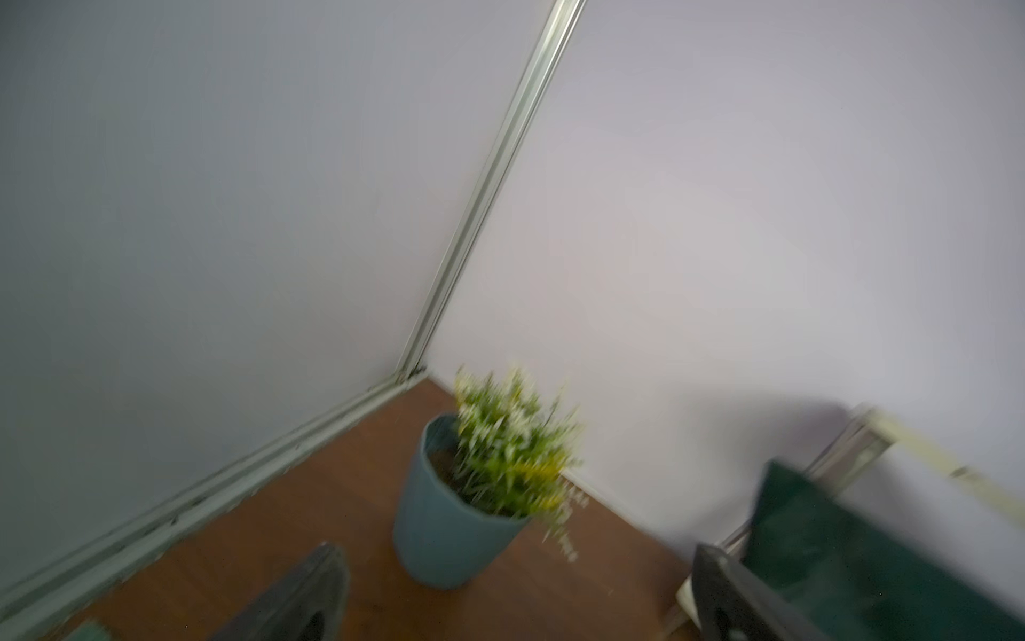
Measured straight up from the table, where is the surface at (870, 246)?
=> 49.6 centimetres
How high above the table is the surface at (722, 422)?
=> 21.2 centimetres
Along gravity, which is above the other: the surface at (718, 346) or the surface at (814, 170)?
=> the surface at (814, 170)
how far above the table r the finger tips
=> 26.4 centimetres
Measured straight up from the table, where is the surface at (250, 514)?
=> 0.0 centimetres
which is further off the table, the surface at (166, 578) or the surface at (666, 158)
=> the surface at (666, 158)
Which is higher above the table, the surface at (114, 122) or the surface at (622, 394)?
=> the surface at (114, 122)
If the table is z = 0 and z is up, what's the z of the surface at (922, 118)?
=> 62.6 centimetres
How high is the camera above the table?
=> 33.7 centimetres
